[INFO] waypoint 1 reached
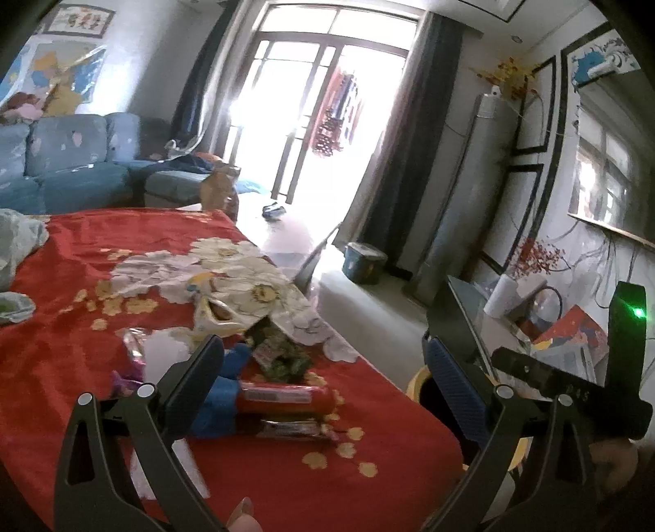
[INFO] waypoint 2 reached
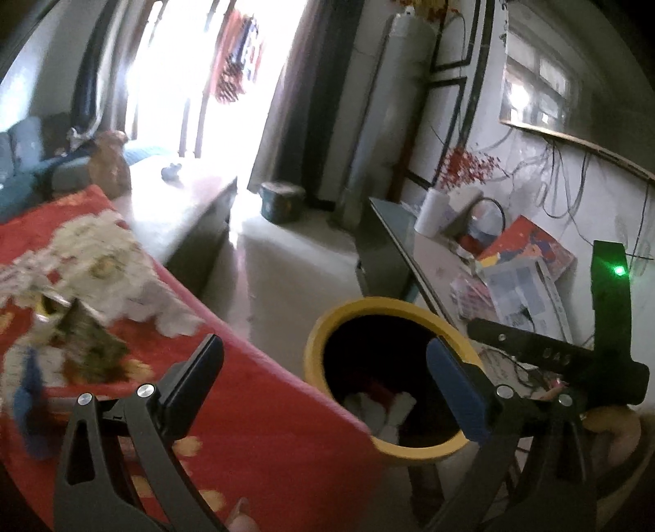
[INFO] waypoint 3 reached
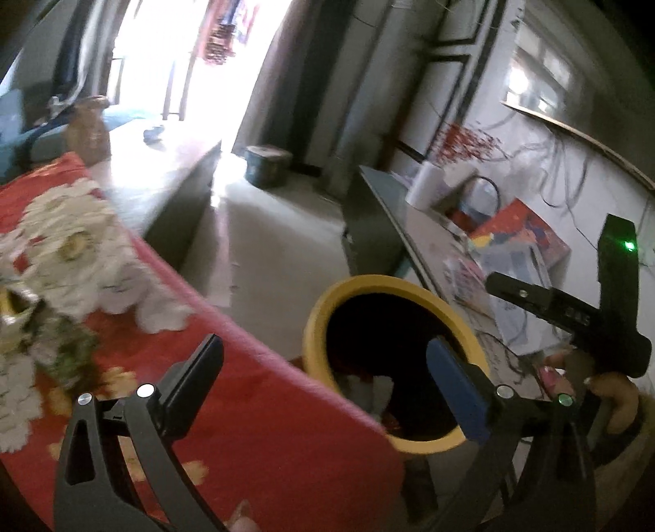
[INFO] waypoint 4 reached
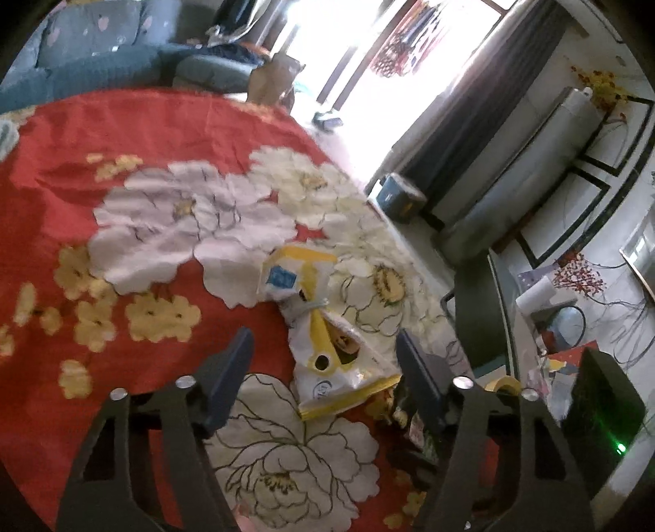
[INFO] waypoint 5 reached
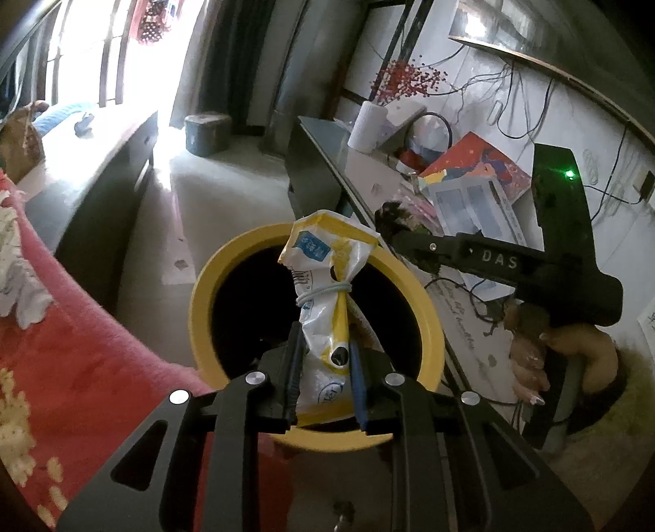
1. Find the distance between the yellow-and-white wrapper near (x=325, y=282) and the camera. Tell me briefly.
Maybe 116 mm.
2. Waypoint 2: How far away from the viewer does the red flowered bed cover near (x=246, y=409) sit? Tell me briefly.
150 mm.
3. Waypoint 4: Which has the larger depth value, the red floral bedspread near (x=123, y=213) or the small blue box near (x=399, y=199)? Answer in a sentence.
It's the small blue box.
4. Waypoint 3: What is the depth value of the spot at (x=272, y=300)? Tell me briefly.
About 942 mm from the camera.
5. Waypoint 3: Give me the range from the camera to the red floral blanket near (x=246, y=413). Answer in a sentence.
Its depth is about 127 mm.
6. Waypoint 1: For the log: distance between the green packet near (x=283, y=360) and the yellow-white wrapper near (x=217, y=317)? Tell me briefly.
Around 96 mm, point to point.
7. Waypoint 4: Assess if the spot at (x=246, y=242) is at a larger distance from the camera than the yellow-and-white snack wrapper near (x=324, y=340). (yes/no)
yes
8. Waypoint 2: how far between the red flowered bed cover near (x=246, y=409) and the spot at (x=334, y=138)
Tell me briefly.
roughly 1960 mm
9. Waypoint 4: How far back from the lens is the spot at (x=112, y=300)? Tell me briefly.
Estimated at 98 mm.
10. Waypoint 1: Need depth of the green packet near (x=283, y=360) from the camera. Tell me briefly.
Roughly 241 mm.
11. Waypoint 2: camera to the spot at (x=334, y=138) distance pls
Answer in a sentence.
I'd say 1766 mm.
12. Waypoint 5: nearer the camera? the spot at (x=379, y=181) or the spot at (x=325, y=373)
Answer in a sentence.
The spot at (x=325, y=373) is in front.
